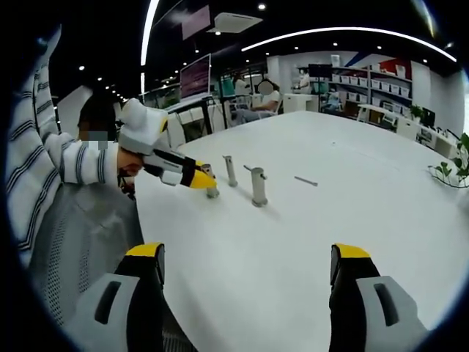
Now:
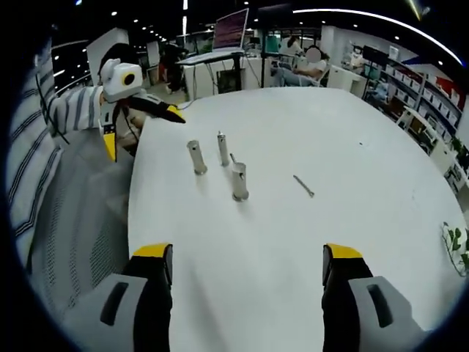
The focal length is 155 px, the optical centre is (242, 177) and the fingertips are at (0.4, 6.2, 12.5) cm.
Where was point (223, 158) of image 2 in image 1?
[232, 180]
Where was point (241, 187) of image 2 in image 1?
[261, 191]
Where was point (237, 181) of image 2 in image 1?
[256, 185]
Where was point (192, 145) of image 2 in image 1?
[205, 168]
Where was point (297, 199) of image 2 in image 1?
[307, 193]
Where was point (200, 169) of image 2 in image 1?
[212, 193]
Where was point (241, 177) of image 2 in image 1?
[262, 178]
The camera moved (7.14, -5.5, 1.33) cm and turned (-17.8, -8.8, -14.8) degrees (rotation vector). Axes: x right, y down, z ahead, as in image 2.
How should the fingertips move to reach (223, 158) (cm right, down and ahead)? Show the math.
Match in image 1: (232, 180)
Lens distortion: small
Without the rotation = (232, 180) rotated by (17.8, 8.8, 14.8) degrees = (262, 131)
Shift in x = 262 - 223 = 39 px
Pixels from centre = 262 - 242 = 20 px
Depth = (focal length × move right - pixels from centre × move ahead) / shift = (155 × 7.14 - 20 × 1.33) / 39 = (1106.7 - 26.6) / 39 = 1080.1 / 39 = 27.7 cm
Right of the camera = (x - centre x) × depth / focal length = (223 - 242) × 27.7 / 155 = -3.4 cm
Down from the camera = (y - centre y) × depth / focal length = (158 - 177) × 27.7 / 155 = -3.4 cm
From the fingertips = (right, down, depth) - fingertips = (-3.4, -3.4, 27.7) - (0.4, 6.2, 12.5) = (-3.8, -9.6, 15.2) cm
Between the fingers? no
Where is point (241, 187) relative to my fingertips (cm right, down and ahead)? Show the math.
Match in image 1: (261, 191)
Lens distortion: small
Without the rotation = (261, 191) rotated by (17.8, 8.8, 14.8) degrees = (288, 150)
Shift in x = 288 - 241 = 47 px
Pixels from centre = 288 - 242 = 46 px
Depth = (focal length × move right - pixels from centre × move ahead) / shift = (155 × 7.14 - 46 × 1.33) / 47 = (1106.7 - 61.18) / 47 = 1045.52 / 47 = 22.2 cm
Right of the camera = (x - centre x) × depth / focal length = (241 - 242) × 22.2 / 155 = -0.1 cm
Down from the camera = (y - centre y) × depth / focal length = (187 - 177) × 22.2 / 155 = 1.4 cm
From the fingertips = (right, down, depth) - fingertips = (-0.1, 1.4, 22.2) - (0.4, 6.2, 12.5) = (-0.5, -4.8, 9.7) cm
Between the fingers? no
